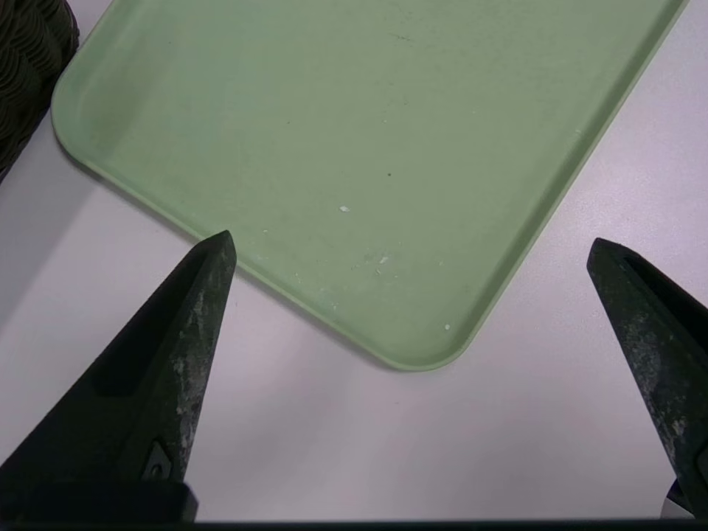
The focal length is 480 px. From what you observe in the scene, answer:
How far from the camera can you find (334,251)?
0.883 feet

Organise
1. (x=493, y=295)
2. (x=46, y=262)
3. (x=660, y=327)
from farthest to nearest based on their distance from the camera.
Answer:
(x=46, y=262), (x=493, y=295), (x=660, y=327)

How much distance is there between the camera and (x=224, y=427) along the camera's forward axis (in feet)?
0.887

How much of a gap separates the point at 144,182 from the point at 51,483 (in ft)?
0.794

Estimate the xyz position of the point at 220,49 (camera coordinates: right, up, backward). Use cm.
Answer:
(-7.7, 12.5, -27.8)

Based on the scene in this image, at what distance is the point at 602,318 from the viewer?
261mm

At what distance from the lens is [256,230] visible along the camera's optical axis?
0.272 metres

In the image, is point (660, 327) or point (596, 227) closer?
point (660, 327)

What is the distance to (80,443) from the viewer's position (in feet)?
0.220

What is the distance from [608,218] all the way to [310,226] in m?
0.169

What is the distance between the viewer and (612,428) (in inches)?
10.15

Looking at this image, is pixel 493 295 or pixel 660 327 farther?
pixel 493 295

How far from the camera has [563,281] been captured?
0.263 meters

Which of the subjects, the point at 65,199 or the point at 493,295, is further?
the point at 65,199

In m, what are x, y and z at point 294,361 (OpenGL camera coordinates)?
(-0.033, -0.054, -0.270)

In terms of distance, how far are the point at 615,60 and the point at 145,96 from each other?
0.271 metres

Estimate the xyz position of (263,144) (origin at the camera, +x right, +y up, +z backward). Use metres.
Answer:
(-0.051, 0.069, -0.274)

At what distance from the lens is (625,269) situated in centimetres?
10.1

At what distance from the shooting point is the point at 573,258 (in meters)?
0.263

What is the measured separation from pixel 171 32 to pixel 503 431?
0.298m

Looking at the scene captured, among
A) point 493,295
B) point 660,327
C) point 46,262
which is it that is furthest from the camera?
point 46,262

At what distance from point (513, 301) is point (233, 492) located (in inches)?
7.51

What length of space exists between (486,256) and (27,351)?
268 millimetres
